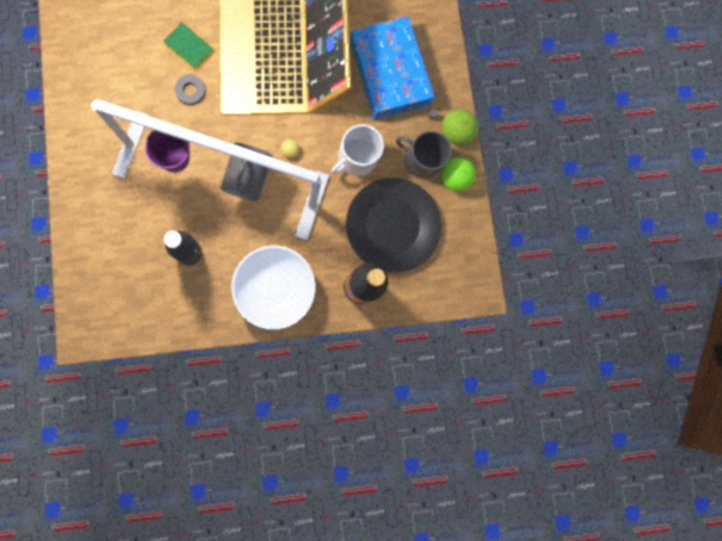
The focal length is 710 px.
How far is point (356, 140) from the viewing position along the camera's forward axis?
163.5 cm

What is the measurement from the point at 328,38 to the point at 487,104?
126.6cm

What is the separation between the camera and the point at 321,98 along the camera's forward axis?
1.559 m

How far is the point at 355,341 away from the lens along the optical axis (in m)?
2.543

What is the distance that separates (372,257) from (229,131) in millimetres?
443

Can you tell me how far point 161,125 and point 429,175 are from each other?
62.5 centimetres

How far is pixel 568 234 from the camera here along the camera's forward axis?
2.657 m

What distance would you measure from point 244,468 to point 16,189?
50.75 inches

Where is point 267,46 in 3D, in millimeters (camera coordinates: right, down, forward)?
(-221, -529, 1624)

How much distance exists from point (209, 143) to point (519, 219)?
5.247 ft

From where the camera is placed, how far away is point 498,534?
99.81 inches

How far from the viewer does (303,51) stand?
1633mm

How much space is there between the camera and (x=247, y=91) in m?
1.611

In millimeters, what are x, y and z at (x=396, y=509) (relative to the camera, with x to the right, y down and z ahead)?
(116, 813, 2507)

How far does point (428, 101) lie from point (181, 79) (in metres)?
0.577

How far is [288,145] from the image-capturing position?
5.179 feet

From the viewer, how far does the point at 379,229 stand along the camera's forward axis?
162.1cm

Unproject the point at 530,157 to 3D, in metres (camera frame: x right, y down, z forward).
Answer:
(0.633, -0.424, 2.670)
